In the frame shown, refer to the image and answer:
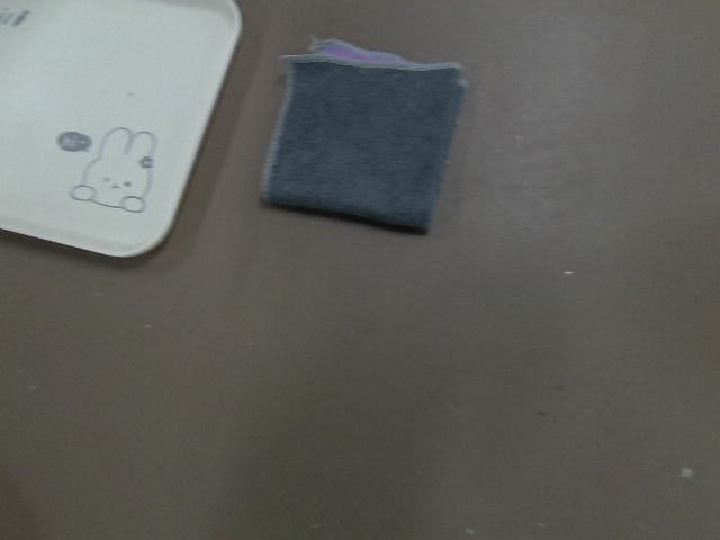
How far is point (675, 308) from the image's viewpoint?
33.6cm

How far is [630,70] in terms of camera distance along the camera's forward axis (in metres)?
0.38

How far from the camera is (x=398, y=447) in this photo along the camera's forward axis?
331 mm

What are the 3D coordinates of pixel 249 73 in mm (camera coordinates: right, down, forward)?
(-87, -151, 404)

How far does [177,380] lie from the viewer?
0.35 metres

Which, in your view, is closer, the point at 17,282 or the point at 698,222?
the point at 698,222

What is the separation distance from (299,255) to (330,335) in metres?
0.06

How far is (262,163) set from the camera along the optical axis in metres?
0.38

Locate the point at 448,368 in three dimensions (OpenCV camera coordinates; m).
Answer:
(0.057, 0.065, 0.339)

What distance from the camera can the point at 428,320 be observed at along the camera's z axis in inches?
13.69

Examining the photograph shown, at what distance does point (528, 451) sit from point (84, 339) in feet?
1.01

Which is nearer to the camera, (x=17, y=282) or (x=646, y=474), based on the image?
(x=646, y=474)

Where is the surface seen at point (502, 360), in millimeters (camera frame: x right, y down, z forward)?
(91, 60, 338)

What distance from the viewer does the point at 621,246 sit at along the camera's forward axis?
34.8 cm

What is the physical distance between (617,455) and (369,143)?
0.26 m

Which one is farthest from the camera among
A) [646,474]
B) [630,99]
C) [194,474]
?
[630,99]

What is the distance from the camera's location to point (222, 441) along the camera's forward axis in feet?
1.12

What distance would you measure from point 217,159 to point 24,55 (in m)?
0.20

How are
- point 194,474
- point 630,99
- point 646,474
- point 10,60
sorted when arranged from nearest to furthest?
point 646,474 → point 194,474 → point 630,99 → point 10,60

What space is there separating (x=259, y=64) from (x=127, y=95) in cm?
10.6

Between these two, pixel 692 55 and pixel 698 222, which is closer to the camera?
pixel 698 222

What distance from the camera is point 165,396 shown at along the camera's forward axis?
352mm

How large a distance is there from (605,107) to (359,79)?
0.18 meters
